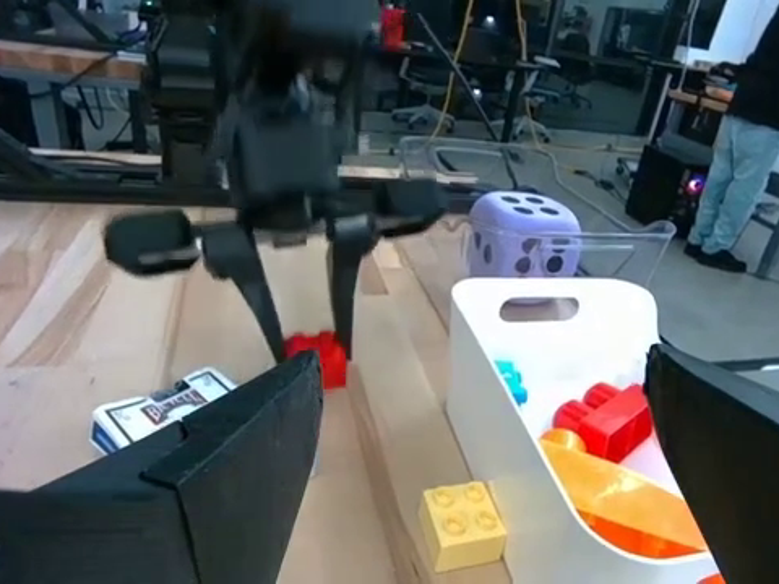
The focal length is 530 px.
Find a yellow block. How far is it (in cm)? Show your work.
Pixel: (463, 519)
Edges: (420, 533), (502, 520)
Apparent span = √((502 − 420)² + (533 − 520)²) = 83 px
Actual span ≈ 3.9 cm
Distance = focal length × actual span / apparent span = 530 × 3.9 / 83 = 24.9 cm
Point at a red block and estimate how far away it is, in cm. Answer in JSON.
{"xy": [599, 417], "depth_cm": 29.7}
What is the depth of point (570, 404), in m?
0.314
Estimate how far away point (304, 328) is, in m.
0.395
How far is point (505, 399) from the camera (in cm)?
23.7
